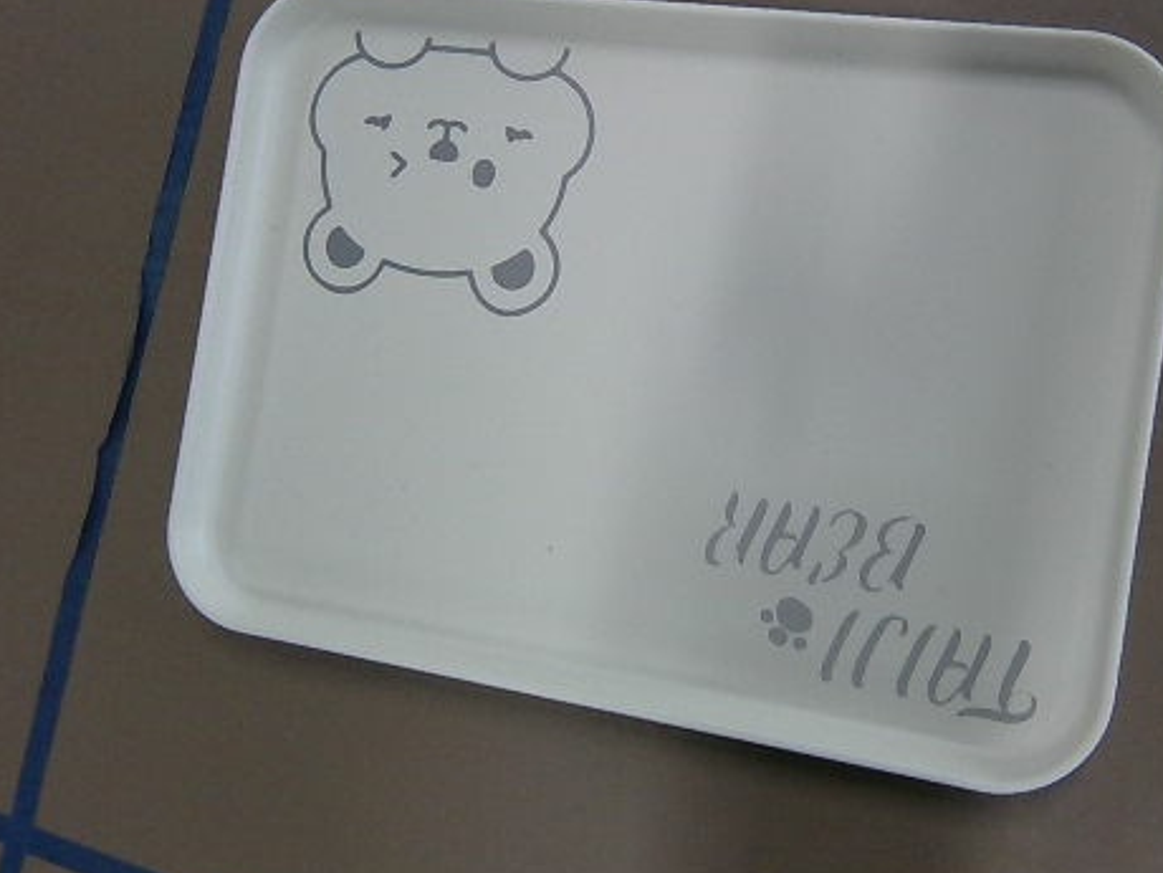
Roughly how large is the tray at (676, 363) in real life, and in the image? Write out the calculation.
True size ≈ 30.8 cm
Edges: (209, 281), (1148, 429)
Size in the image = sqrt((1148 - 209)^2 + (429 - 281)^2) = 951 px
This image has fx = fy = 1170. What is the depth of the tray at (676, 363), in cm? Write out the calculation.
Distance = focal length * true size / size in the image = 1170 * 30.8 / 951 = 37.9 cm
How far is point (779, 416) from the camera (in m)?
0.365
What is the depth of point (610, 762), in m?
0.371
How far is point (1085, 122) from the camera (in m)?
0.348
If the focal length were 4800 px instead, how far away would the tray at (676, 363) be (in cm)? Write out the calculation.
Distance = focal length * true size / size in the image = 4800 * 30.8 / 951 = 155.5 cm
